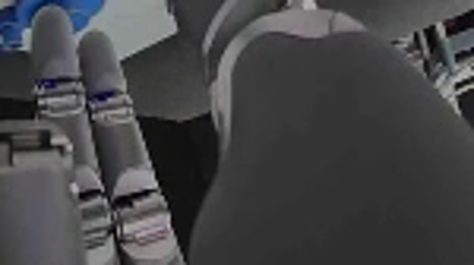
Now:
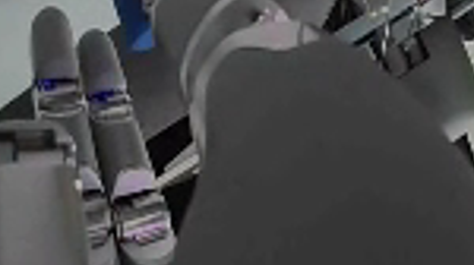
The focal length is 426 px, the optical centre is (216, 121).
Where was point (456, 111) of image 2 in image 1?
out of view
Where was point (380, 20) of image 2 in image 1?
out of view
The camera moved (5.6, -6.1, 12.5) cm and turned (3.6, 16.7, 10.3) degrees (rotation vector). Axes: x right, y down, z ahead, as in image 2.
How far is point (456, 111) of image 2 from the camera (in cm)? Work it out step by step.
In image 1: out of view, so can't triangulate
Depth by eye ≈ 130.7 cm
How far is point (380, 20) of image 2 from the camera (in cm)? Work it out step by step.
In image 1: out of view, so can't triangulate
Depth by eye ≈ 125.8 cm
